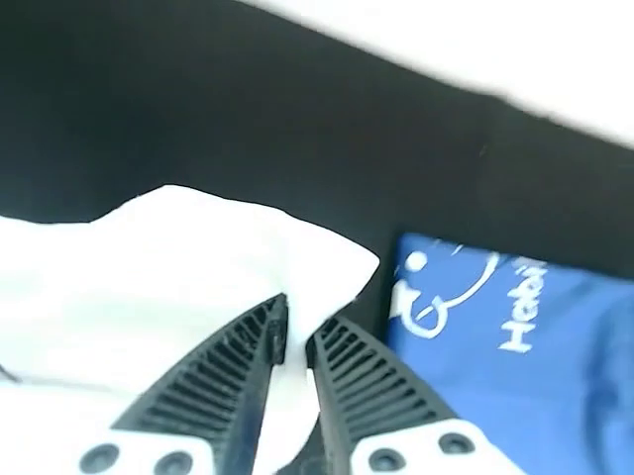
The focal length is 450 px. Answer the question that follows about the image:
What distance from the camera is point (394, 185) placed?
1.042 feet

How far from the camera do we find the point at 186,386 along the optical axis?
3.60 inches

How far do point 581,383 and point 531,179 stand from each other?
147 millimetres

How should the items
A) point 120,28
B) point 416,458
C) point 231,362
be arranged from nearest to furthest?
point 416,458
point 231,362
point 120,28

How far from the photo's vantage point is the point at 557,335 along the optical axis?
0.309 metres

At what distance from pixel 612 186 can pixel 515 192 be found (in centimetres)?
8.2

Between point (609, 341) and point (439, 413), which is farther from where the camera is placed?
point (609, 341)

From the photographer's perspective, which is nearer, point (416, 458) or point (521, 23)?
point (416, 458)

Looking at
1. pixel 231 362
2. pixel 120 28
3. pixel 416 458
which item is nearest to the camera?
pixel 416 458

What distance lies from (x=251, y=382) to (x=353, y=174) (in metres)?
0.231

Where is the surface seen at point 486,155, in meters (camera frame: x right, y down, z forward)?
(0.119, -0.061, 0.335)

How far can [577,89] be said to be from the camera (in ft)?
1.188

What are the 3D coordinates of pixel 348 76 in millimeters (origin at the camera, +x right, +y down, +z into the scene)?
(15, -119, 329)

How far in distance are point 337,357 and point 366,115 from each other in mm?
249

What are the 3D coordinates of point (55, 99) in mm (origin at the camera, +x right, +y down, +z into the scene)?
(-164, -83, 270)

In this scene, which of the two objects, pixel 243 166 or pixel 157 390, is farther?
pixel 243 166

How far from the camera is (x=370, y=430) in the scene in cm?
8.6

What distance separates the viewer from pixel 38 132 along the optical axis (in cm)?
26.5

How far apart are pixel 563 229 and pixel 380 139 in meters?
0.150

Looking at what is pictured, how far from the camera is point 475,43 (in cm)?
35.1

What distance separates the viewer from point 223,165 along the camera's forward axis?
0.946 ft

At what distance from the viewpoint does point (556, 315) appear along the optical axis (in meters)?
0.314

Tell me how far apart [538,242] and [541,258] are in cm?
1.2
